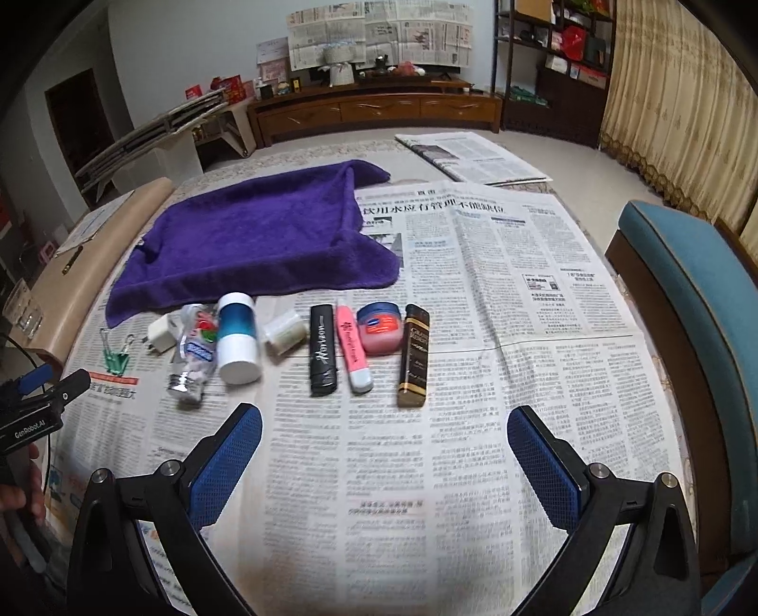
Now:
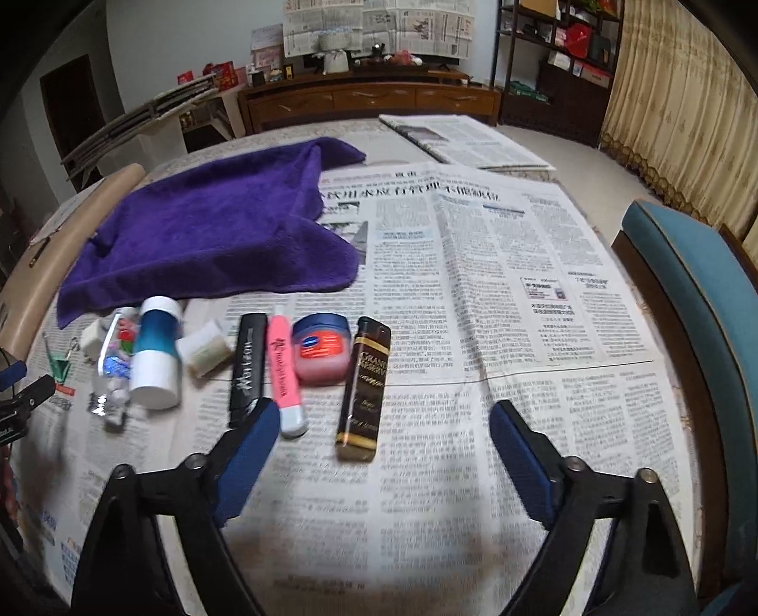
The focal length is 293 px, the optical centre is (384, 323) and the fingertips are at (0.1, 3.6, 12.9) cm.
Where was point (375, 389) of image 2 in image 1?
[423, 353]
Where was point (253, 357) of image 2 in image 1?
[326, 337]
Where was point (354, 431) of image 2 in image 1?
[411, 382]
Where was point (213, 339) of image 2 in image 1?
[295, 323]
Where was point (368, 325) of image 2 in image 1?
[414, 310]
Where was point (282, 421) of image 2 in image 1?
[354, 381]
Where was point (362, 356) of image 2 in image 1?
[412, 331]
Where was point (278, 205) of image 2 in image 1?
[323, 219]
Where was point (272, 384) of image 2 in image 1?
[343, 355]
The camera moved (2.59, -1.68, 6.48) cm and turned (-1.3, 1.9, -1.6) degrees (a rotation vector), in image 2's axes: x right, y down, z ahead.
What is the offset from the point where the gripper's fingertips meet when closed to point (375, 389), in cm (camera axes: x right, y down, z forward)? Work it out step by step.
Same point in image 1: (423, 353)
Lens distortion: small
Without the rotation = (423, 353) rotated by (1.3, -1.9, 1.6) degrees = (412, 347)
Shift in y = 347 - 389 = -42 px
Pixels from centre = 347 - 323 = 24 px
Depth = (focal length · move down - pixels from centre · move ahead) / shift = (293 · (-1.68) - 24 · 6.48) / (-42) = (-492.24 - 155.52) / (-42) = -647.76 / (-42) = 15.4 cm
Right of the camera = (x - centre x) · depth / focal length = (375 - 384) · 15.4 / 293 = -0.5 cm
Down from the camera = (y - centre y) · depth / focal length = (389 - 323) · 15.4 / 293 = 3.5 cm
From the fingertips = (right, down, depth) - fingertips = (-0.5, 3.5, 15.4) - (0.1, 3.6, 12.9) = (-0.6, -0.1, 2.5) cm
Between the fingers? no
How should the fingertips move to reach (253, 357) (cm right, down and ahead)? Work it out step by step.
Same point in image 1: (326, 337)
Lens distortion: too large to triangulate
Depth ≈ 16.4 cm
Right of the camera ≈ -8.0 cm
Down from the camera ≈ 2.1 cm
From the fingertips = (right, down, depth) - fingertips = (-8.0, 2.1, 16.4) - (0.1, 3.6, 12.9) = (-8.1, -1.5, 3.5) cm
Between the fingers? no
